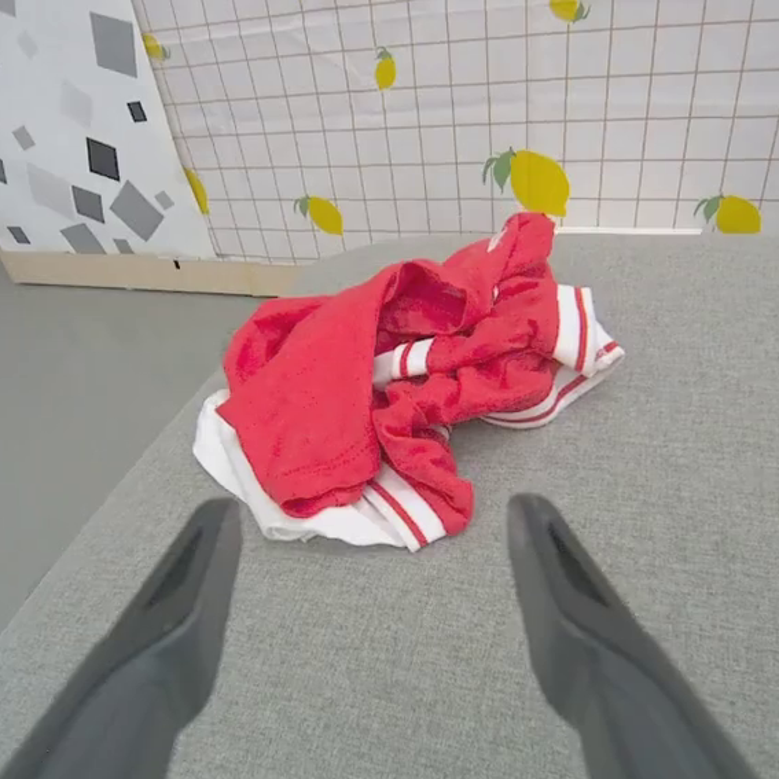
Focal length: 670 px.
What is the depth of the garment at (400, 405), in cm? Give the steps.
True span: about 19.8 cm
Endpoints: (208, 472), (606, 334)
Span in pixels = sqrt((606 - 208)^2 + (472 - 334)^2) = 421 px
Depth = focal length * true span / span in pixels = 670 * 19.8 / 421 = 31.5 cm
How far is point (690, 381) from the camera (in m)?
0.314
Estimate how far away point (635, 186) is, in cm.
89.2
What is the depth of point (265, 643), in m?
0.259
